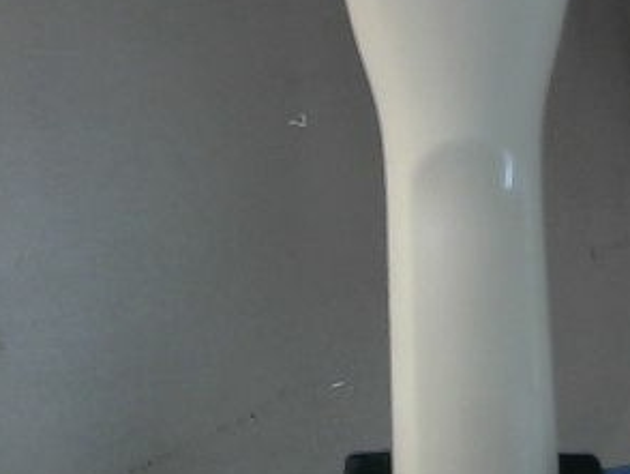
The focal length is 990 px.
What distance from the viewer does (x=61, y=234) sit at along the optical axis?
0.28m

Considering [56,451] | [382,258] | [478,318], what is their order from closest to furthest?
[478,318] < [382,258] < [56,451]

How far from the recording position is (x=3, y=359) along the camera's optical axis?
0.29 meters

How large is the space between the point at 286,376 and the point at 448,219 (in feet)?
0.50

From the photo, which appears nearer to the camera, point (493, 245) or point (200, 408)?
point (493, 245)

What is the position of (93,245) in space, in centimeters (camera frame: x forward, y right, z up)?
(28.3, -6.1, -0.2)

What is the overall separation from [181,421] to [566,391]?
110 millimetres

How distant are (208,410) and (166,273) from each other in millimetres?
42

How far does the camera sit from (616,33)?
0.25 metres

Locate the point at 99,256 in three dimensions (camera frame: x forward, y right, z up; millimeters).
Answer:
(283, -60, -5)

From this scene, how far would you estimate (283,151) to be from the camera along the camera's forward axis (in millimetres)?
271

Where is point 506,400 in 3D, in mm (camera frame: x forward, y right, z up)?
(140, 27, -23)

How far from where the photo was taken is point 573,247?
269 millimetres

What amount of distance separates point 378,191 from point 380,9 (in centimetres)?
12.7

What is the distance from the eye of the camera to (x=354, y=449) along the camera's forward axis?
11.39 inches

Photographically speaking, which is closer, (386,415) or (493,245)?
(493,245)

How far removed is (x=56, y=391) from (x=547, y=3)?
0.20m

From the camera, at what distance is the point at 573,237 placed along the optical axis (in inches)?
10.55

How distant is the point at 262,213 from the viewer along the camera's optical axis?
0.28 m

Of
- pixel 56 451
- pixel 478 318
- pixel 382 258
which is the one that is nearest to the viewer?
pixel 478 318

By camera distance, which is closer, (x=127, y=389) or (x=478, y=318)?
(x=478, y=318)

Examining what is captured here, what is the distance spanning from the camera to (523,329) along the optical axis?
0.465ft

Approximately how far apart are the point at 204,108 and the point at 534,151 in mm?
140
